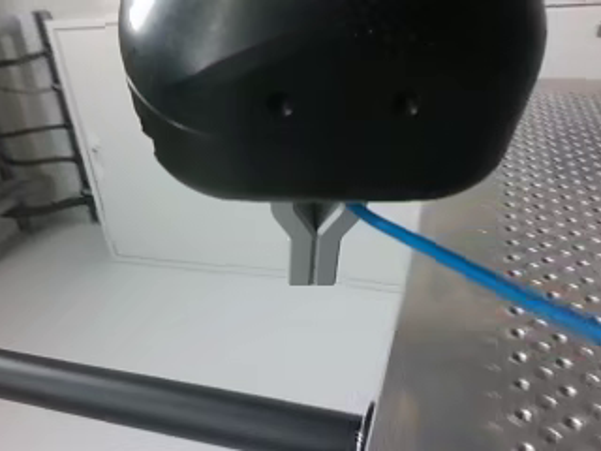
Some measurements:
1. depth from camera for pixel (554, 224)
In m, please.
0.414 metres
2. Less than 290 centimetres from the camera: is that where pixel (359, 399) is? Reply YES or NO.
YES
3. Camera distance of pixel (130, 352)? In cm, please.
137.4 centimetres
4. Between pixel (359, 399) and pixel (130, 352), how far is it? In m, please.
0.570 metres
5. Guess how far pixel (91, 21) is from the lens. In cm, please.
141.5 centimetres
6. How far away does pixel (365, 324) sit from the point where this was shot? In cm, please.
142.4 centimetres
